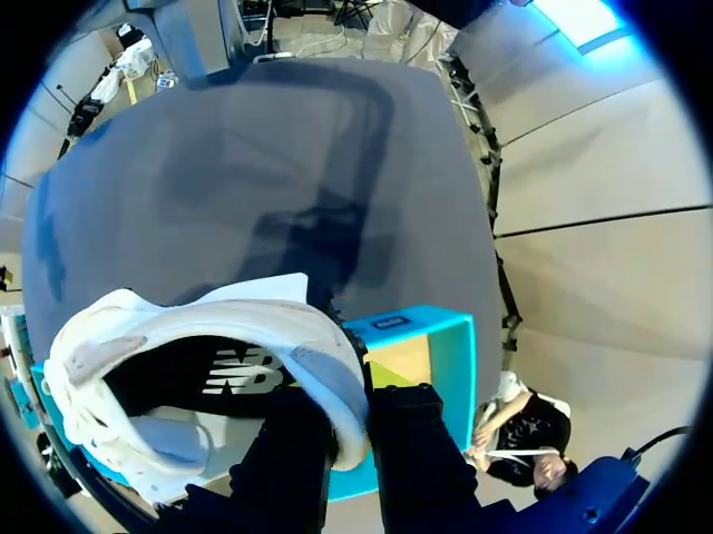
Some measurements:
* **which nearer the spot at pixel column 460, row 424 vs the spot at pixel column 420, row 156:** The spot at pixel column 460, row 424
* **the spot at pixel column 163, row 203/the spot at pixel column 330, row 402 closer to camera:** The spot at pixel column 330, row 402
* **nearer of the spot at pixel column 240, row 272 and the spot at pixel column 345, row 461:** The spot at pixel column 345, row 461
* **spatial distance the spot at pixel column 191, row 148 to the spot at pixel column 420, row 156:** 50 cm
